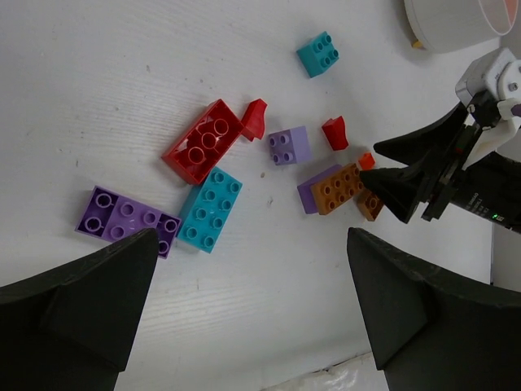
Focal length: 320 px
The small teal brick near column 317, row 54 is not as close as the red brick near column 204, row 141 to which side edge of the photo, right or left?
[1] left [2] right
[1] left

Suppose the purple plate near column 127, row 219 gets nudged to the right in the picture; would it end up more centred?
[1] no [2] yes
[2] yes

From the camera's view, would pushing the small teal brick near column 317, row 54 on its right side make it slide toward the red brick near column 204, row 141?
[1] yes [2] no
[1] yes

